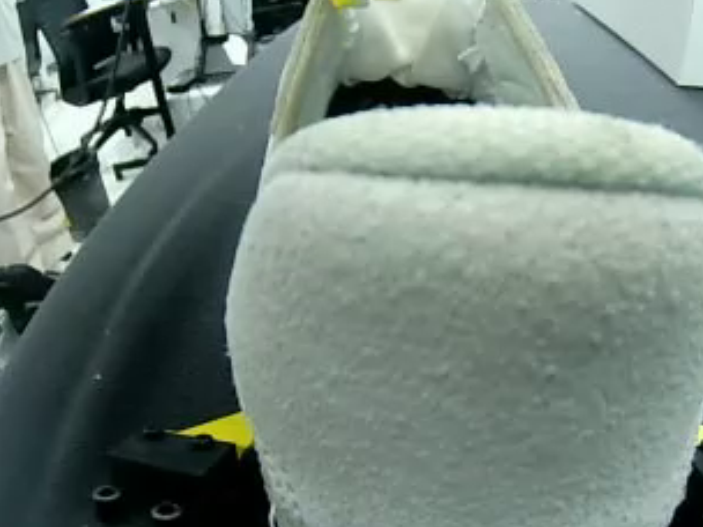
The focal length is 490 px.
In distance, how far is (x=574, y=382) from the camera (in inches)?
1.90

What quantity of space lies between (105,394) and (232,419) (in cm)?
10.2

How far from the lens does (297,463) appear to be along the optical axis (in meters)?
0.065

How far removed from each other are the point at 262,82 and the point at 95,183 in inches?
58.82

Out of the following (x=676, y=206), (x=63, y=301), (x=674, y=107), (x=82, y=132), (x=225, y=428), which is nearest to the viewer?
(x=676, y=206)

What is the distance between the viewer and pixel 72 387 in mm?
173

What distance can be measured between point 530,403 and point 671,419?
2.1cm

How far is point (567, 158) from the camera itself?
0.046 m

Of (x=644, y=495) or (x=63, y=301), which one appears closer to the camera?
(x=644, y=495)

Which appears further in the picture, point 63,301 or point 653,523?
point 63,301

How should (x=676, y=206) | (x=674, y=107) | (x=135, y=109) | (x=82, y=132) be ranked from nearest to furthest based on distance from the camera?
(x=676, y=206)
(x=674, y=107)
(x=135, y=109)
(x=82, y=132)

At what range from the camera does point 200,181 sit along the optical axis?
11.17 inches

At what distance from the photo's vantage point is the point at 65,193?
151.1cm

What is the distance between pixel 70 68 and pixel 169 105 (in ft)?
1.858

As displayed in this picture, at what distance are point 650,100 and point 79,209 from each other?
177.6 centimetres

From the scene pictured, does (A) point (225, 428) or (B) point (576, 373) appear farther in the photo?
(A) point (225, 428)

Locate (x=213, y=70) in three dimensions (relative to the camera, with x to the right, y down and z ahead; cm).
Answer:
(-58.5, -75.4, 182.1)

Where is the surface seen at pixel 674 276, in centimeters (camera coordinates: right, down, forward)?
(3.4, 0.2, 4.4)

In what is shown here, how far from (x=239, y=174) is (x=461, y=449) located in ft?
0.824

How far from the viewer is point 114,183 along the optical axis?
6.484 ft

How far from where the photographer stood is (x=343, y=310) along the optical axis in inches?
2.13

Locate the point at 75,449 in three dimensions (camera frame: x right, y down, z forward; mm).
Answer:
(-105, 67, 150)

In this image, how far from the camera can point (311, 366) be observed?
0.191 ft
